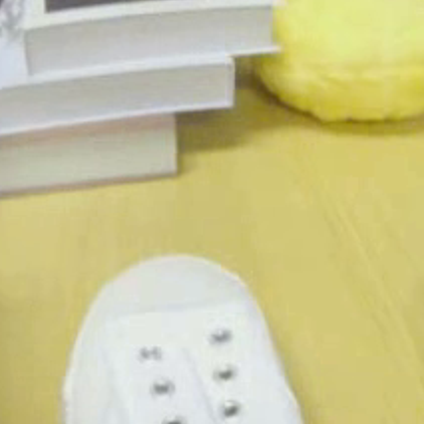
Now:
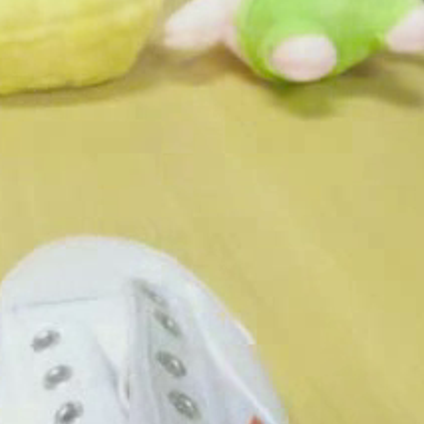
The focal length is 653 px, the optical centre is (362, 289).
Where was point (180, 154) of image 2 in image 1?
out of view
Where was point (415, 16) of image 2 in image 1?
out of view
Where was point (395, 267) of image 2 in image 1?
out of view
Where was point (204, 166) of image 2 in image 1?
out of view
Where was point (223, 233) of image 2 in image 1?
out of view
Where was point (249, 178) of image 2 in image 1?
out of view
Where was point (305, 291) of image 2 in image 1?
out of view
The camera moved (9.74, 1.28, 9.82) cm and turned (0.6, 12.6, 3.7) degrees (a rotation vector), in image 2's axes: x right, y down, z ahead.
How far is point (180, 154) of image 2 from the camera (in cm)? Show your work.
Match in image 1: out of view, so can't triangulate
Depth by eye: about 35.1 cm
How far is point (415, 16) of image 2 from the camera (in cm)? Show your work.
Match in image 1: out of view, so can't triangulate
Depth by eye: about 41.7 cm
